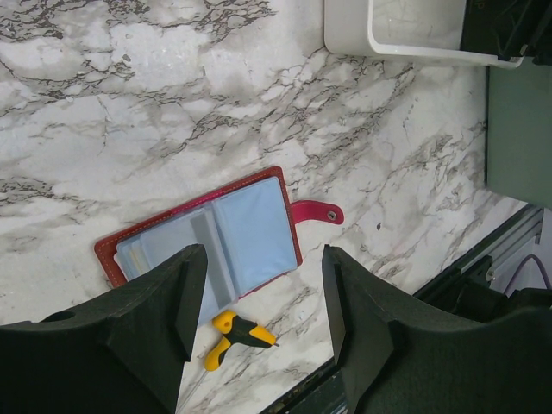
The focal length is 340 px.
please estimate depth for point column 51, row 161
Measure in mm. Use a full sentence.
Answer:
Point column 51, row 161 lies at roughly 205 millimeters from the camera.
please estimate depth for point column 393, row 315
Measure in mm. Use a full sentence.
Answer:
Point column 393, row 315 lies at roughly 74 millimeters from the camera.
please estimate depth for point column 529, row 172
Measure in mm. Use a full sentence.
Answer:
Point column 529, row 172 lies at roughly 467 millimeters from the camera.
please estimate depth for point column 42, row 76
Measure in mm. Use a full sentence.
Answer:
Point column 42, row 76 lies at roughly 193 millimeters from the camera.
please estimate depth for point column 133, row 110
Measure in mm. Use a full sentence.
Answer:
Point column 133, row 110 lies at roughly 224 millimeters from the camera.
